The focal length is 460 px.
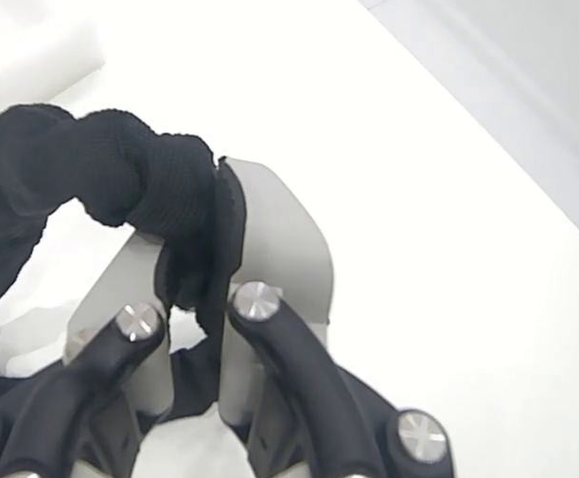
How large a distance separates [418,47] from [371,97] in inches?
49.98

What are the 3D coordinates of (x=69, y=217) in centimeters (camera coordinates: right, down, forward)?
(-13.4, -1.2, 26.1)

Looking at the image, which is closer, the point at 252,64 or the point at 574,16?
the point at 252,64

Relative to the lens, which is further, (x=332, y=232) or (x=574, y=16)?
(x=574, y=16)

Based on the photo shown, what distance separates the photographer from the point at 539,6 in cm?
165.0

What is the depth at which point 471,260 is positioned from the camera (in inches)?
12.77

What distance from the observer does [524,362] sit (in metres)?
0.312

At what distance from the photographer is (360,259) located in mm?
304

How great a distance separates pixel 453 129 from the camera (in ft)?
1.165

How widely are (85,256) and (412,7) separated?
1558 mm

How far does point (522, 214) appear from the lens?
347 millimetres

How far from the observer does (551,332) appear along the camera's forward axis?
12.73 inches

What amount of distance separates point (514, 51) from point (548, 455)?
155.8 centimetres

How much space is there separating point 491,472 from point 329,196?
0.603ft

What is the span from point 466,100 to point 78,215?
1.409m

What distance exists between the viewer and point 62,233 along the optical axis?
0.844ft

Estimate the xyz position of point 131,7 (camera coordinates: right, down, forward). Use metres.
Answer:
(-0.117, -0.177, 0.317)

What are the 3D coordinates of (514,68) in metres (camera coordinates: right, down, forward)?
(0.706, -0.538, 1.528)

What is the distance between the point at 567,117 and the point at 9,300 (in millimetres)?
1671

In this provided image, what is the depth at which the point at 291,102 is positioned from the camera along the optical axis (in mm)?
327

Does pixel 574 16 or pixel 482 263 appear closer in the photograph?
pixel 482 263
